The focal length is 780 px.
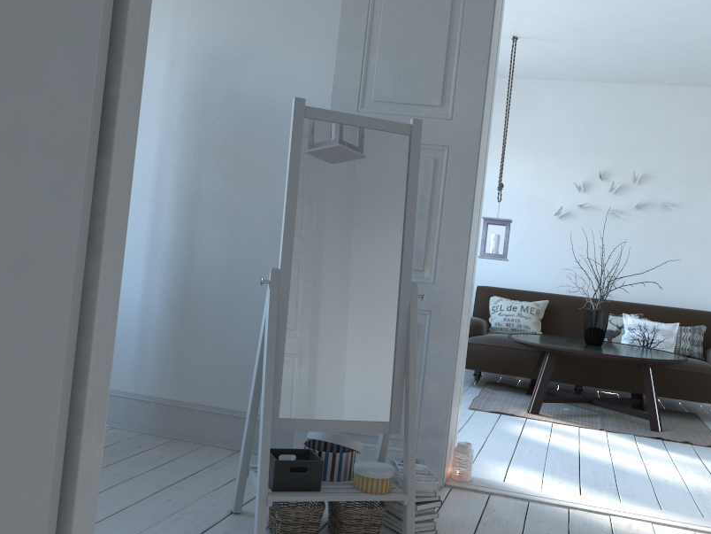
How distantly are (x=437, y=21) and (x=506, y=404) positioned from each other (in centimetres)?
322

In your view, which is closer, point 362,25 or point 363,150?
point 363,150

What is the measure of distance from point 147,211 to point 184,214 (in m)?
0.20

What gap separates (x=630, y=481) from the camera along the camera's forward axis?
12.9 feet

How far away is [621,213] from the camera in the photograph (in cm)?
707

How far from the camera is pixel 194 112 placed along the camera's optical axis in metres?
3.85

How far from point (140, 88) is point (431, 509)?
2.33 metres

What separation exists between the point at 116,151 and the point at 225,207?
3013mm

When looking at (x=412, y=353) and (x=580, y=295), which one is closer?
(x=412, y=353)

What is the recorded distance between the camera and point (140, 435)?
381 cm

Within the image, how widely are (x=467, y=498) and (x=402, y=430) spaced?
1.28ft

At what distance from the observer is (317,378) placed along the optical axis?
8.86ft

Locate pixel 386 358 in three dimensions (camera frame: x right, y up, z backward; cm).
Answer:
(11, -32, -279)

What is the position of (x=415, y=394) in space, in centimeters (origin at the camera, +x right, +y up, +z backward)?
(21, -45, -276)

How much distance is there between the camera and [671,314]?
672 cm

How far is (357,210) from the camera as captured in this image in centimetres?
278

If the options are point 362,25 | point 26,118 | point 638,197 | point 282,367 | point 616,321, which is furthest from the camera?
point 638,197

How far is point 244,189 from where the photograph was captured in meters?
3.77

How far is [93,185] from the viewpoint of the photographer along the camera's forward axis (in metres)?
0.80

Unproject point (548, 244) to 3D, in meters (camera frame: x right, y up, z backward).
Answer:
(1.79, 0.21, -7.24)

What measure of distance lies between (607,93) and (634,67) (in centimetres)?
56

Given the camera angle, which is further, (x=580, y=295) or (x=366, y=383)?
(x=580, y=295)

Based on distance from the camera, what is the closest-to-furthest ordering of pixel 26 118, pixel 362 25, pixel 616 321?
pixel 26 118 < pixel 362 25 < pixel 616 321
